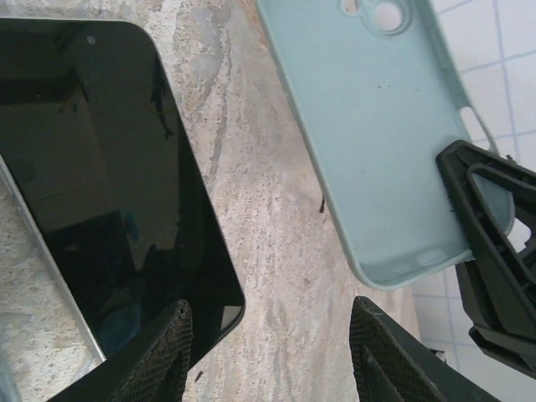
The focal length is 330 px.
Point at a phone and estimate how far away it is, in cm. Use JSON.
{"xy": [101, 175], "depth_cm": 12.1}
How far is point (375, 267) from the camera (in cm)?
13.6
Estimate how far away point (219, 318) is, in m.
0.159
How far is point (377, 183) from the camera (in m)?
0.141
